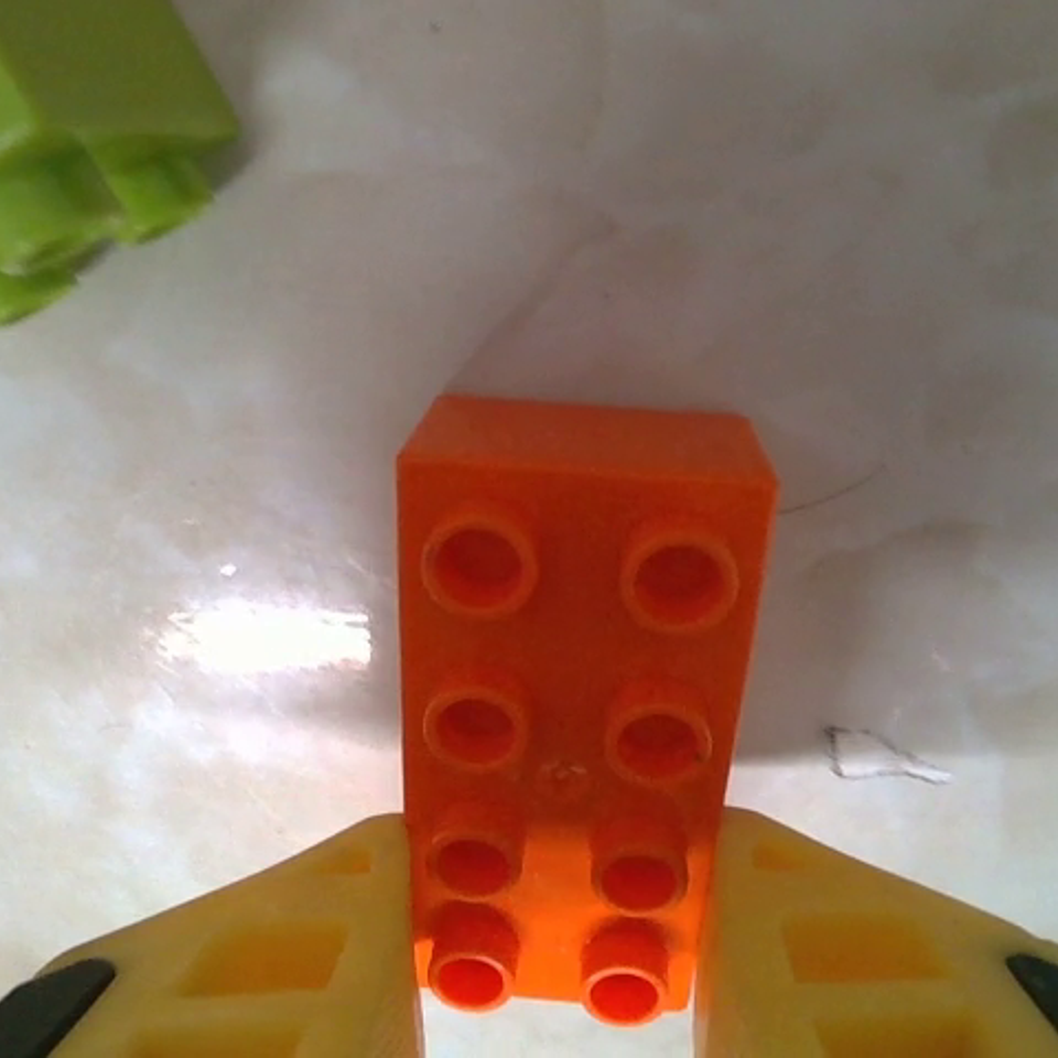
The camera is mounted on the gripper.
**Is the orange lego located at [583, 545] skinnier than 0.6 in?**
no

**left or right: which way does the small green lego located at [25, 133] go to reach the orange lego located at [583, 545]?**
right

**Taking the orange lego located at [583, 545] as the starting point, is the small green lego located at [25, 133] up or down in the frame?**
up

